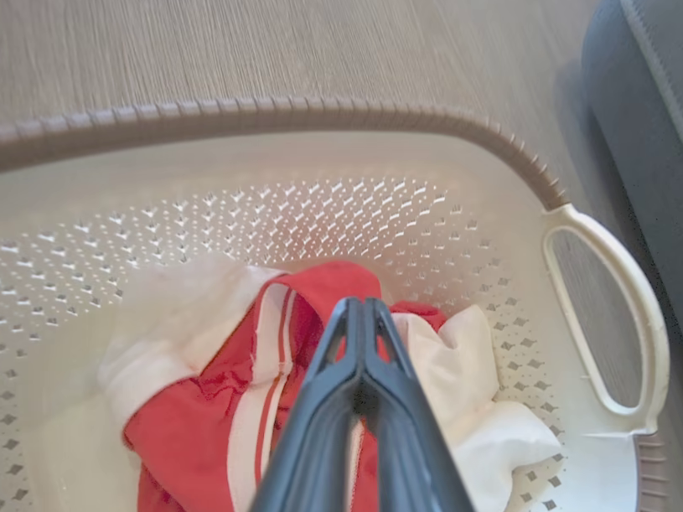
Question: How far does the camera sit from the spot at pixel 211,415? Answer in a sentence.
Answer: From where the picture was taken, the spot at pixel 211,415 is about 8.6 inches away.

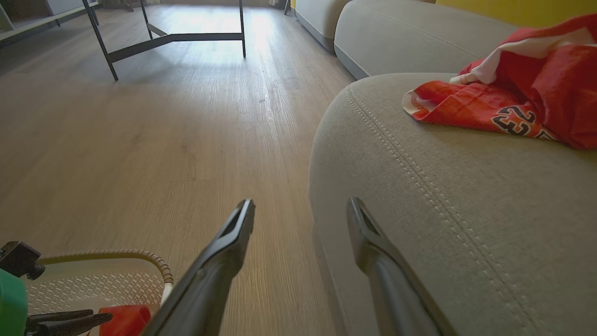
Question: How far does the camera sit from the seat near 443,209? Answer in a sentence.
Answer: From where the picture was taken, the seat near 443,209 is about 6.6 inches away.

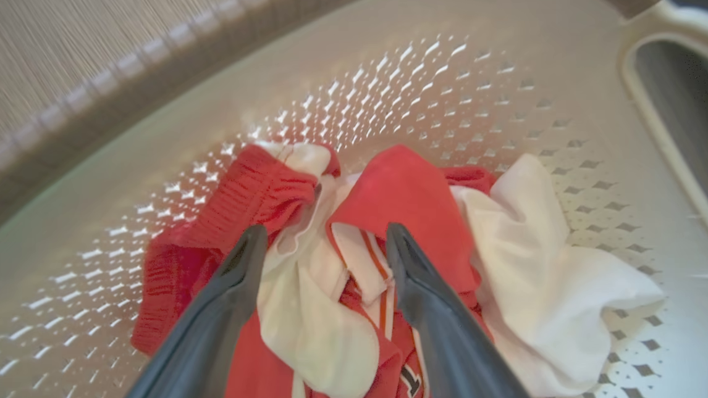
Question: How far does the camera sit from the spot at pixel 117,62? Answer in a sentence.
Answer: From where the picture was taken, the spot at pixel 117,62 is about 8.3 inches away.

